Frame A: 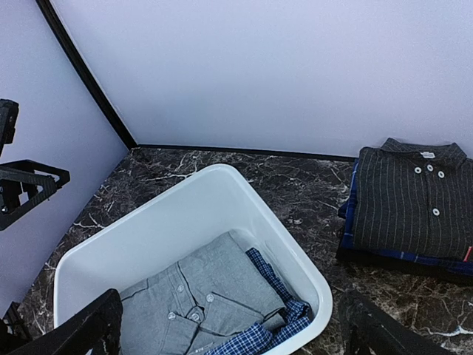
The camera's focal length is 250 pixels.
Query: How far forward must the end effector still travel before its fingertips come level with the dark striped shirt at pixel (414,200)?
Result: 0.195 metres or so.
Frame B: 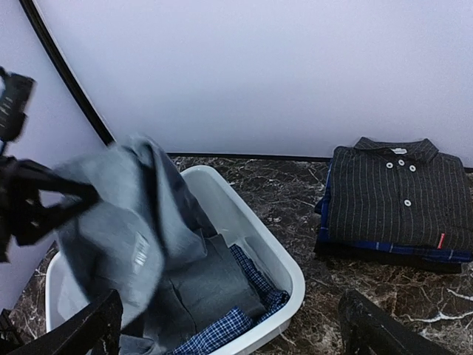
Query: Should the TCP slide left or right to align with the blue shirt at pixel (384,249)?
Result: I'd say right.
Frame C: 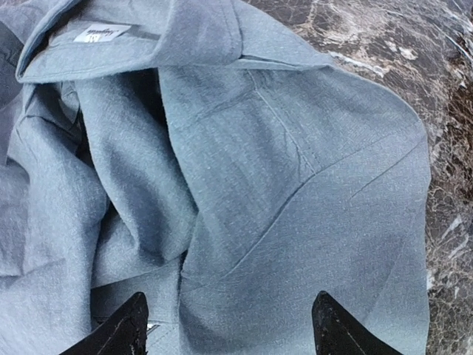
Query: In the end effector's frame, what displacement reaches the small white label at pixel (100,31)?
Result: I'd say 0.082 metres to the left, 0.116 metres up and 0.091 metres forward.
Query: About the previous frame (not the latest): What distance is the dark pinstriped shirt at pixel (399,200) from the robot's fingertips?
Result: approx 0.339 metres
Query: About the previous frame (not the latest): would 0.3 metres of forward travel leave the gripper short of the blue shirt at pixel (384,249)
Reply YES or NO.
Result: NO
